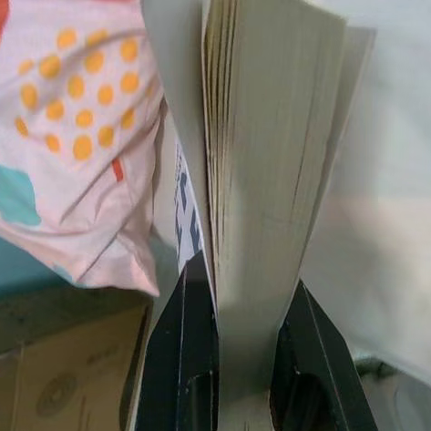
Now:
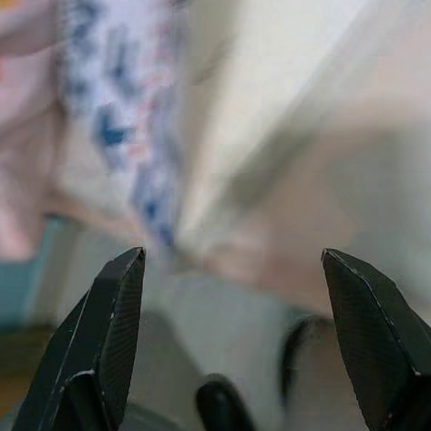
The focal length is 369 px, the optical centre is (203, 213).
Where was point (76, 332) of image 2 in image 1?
on the gripper
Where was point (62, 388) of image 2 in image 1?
on the gripper
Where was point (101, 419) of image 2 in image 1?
on the gripper
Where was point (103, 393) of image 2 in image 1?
on the gripper
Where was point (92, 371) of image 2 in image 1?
on the gripper
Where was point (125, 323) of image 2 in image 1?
on the gripper
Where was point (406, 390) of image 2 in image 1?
on the gripper
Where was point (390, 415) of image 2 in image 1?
on the gripper
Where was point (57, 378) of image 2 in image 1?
on the gripper
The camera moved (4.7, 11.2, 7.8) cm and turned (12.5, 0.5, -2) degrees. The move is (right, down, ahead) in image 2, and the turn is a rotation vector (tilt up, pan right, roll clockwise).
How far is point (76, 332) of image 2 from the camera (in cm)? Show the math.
Match in image 1: it moves with the camera, so can't triangulate
Depth by eye: about 7.5 cm
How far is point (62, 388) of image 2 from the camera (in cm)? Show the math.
Match in image 1: it moves with the camera, so can't triangulate
Depth by eye: about 6.4 cm
